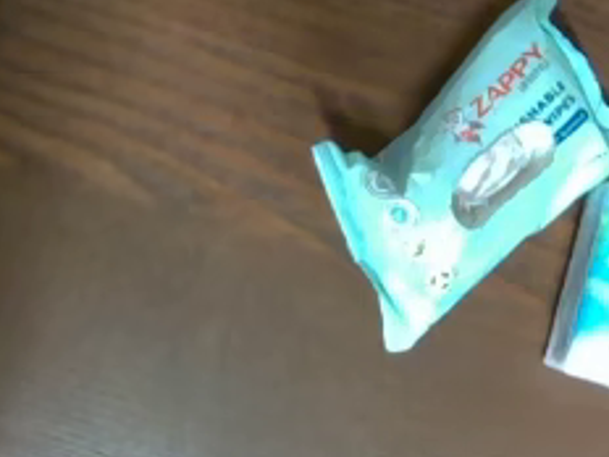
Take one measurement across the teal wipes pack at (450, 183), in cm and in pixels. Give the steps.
True span ~ 10.4 cm
Endpoints: (352, 254), (596, 80)
Span in pixels = sqrt((596 - 352)**2 + (254 - 80)**2) = 300 px
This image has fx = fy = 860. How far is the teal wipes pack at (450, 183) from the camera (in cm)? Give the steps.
Depth = focal length * true span / span in pixels = 860 * 10.4 / 300 = 29.8 cm
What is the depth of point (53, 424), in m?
0.35
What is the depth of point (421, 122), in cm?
30.8
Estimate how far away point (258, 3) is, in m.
0.34
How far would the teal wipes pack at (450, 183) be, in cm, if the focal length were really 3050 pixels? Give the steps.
Depth = focal length * true span / span in pixels = 3050 * 10.4 / 300 = 105.7 cm
